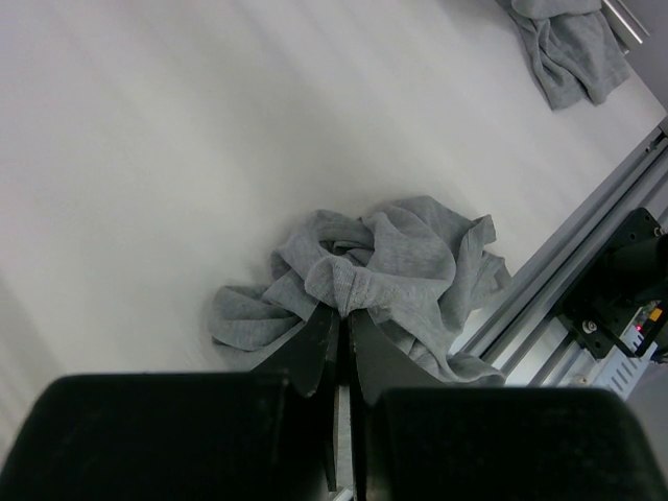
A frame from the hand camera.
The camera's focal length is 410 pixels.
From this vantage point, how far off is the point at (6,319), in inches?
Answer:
10.5 inches.
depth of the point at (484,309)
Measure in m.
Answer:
0.384 meters.
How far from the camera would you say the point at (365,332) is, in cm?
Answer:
10.5 centimeters.
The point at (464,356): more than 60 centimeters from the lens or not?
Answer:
No.
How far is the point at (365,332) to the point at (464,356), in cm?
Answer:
26.4 centimeters.
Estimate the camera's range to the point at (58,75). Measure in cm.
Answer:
31.8 centimeters.
